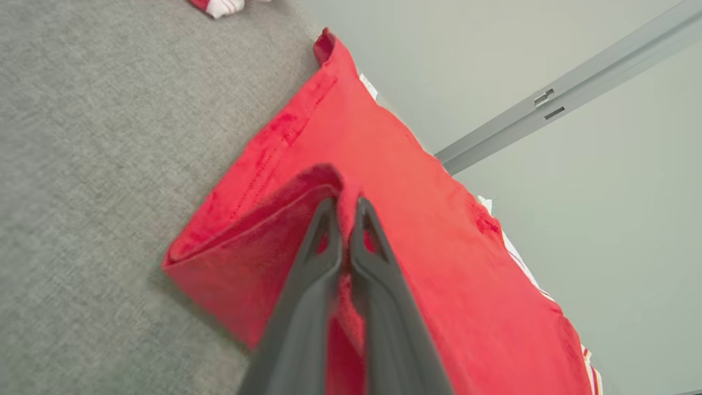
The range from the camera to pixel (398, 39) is 60.1 centimetres.
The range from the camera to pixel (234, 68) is 19.3 centimetres.
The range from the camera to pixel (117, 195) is 11.8 centimetres.
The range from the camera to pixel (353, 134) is 23.3 centimetres.
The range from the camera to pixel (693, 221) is 73.4 centimetres.
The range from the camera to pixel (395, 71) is 63.3 centimetres.
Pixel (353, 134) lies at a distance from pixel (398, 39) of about 43.8 centimetres.
